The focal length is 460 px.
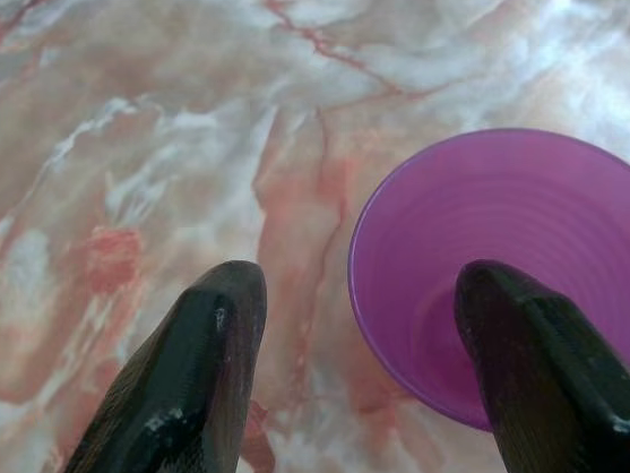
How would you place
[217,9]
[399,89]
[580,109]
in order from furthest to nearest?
[217,9]
[399,89]
[580,109]

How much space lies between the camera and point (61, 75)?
0.34 m

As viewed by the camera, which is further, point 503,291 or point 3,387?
point 3,387

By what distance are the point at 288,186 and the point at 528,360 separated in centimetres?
18.1

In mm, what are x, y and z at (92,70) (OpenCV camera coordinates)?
(-157, -117, 328)

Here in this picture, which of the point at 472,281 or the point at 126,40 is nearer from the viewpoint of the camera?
the point at 472,281

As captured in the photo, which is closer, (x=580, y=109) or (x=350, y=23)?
(x=580, y=109)

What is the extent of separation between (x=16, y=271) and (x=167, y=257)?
90 millimetres

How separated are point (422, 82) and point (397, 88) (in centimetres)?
1.4

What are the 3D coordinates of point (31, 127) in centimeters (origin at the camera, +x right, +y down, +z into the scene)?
(-19.1, -7.4, 31.4)

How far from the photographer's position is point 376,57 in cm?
26.3

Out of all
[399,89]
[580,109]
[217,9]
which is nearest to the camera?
[580,109]

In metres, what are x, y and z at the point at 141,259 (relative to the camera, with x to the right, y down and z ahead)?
(-0.090, 0.012, 0.240)

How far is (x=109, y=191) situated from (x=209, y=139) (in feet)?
0.21

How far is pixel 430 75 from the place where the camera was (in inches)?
9.74

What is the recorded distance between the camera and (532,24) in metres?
0.25

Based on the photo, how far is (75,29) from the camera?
35.7 cm

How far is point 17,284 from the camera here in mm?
249

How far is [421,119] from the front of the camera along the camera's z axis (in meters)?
0.24

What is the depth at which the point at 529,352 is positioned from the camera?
0.07 metres

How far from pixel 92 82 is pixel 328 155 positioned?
7.55 inches

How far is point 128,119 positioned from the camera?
29.4 cm

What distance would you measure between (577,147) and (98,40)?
0.34 metres
